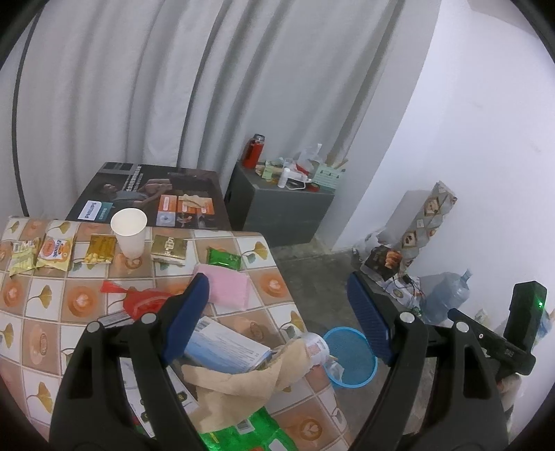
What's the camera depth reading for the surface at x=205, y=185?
77.9 cm
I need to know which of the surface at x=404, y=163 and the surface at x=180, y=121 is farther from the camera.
the surface at x=404, y=163
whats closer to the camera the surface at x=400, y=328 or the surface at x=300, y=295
the surface at x=400, y=328
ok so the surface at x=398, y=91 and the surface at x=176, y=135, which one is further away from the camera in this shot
the surface at x=398, y=91
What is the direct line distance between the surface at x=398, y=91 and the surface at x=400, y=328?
138.2 cm
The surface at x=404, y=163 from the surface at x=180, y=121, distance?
136.8 cm
